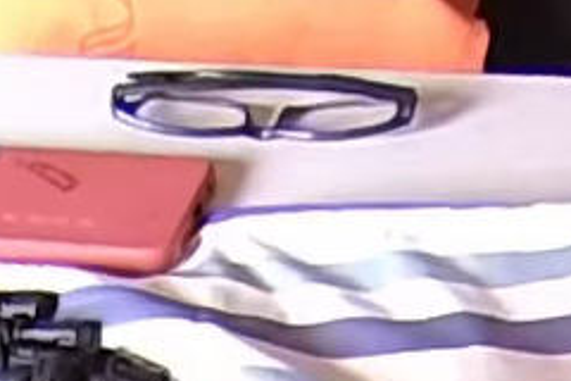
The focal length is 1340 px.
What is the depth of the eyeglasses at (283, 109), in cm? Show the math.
Endpoints: (108, 102), (419, 107)
True size ≈ 13.9 cm
Size in pixels = √((419 − 108)² + (107 − 102)²) = 311 px
Distance = focal length × true size / size in pixels = 1340 × 13.9 / 311 = 59.9 cm
